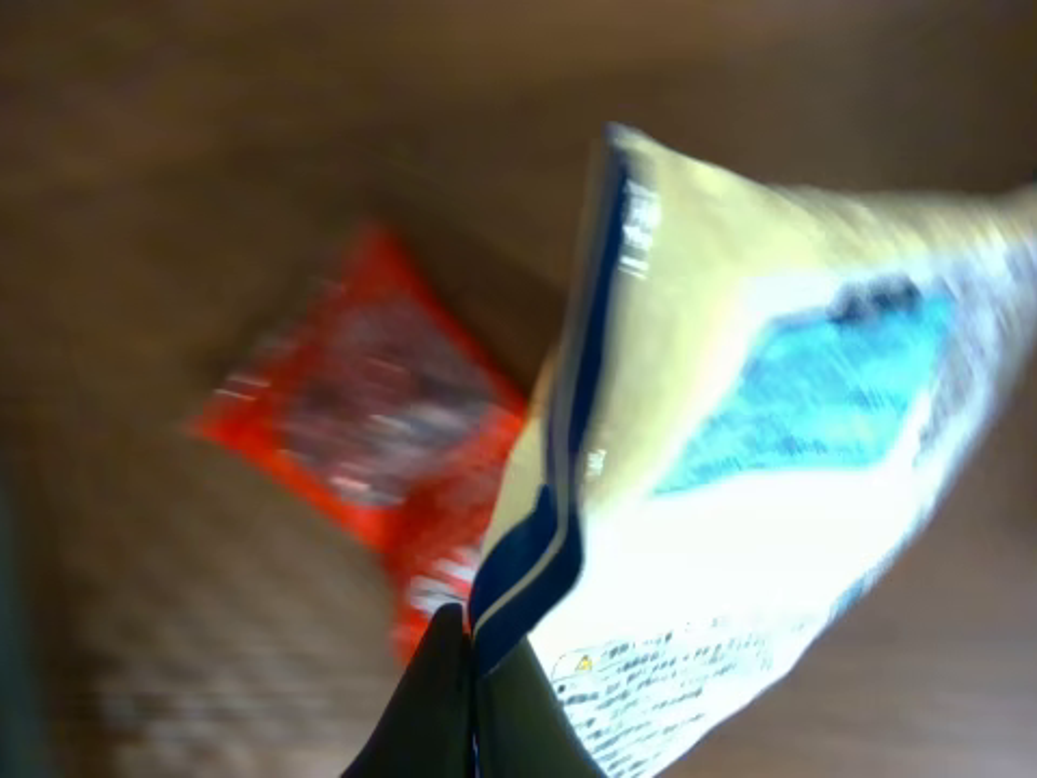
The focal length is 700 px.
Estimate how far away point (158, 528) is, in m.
0.341
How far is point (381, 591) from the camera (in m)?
0.315
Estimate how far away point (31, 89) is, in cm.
32.9
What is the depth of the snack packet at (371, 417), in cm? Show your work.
True span ≈ 11.1 cm
Endpoints: (292, 330), (480, 536)
Span in pixels = √((480 - 292)² + (536 - 330)²) = 279 px
Depth = focal length · true span / span in pixels = 700 · 11.1 / 279 = 27.8 cm
